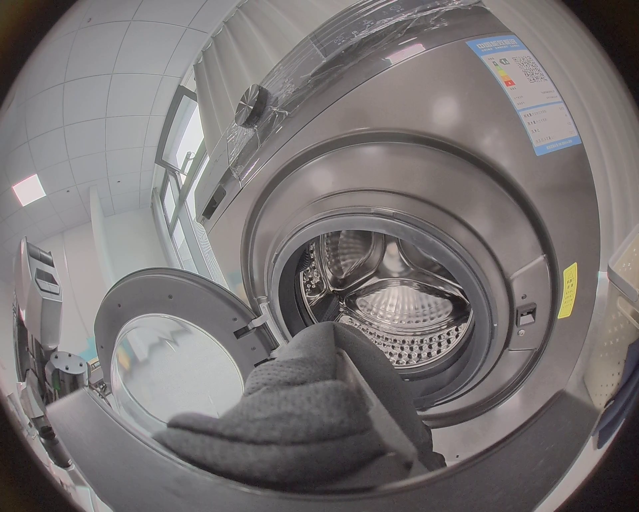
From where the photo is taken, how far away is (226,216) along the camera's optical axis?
279mm

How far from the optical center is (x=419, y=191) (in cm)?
12.8

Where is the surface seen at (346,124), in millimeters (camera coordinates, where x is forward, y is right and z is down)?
(131, 23, -116)

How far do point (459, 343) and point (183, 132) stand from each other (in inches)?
122.83

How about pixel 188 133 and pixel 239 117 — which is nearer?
pixel 239 117

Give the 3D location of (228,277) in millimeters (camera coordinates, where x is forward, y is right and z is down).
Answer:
(351, -201, 48)

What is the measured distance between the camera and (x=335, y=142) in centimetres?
14.4

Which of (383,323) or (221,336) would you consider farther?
(383,323)

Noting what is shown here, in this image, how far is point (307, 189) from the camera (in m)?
0.186

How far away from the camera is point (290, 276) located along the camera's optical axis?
11.10 inches

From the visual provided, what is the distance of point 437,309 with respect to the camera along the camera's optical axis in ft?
1.331

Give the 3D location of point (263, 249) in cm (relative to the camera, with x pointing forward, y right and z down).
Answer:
(26.3, -9.0, -0.9)

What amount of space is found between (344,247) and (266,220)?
32.4 cm

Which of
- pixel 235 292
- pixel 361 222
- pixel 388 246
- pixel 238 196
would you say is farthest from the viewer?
pixel 388 246

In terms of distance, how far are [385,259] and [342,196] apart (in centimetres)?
32.2

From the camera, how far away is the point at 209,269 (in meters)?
2.180

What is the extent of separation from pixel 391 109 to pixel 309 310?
353 millimetres

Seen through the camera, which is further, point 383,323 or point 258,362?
point 383,323

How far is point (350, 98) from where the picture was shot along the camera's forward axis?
4.68 inches

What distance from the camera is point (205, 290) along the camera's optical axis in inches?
10.54

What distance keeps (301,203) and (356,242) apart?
1.045 ft

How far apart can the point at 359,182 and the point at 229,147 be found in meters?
0.207

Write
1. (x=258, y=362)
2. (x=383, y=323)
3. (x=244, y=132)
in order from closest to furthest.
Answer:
(x=244, y=132)
(x=258, y=362)
(x=383, y=323)
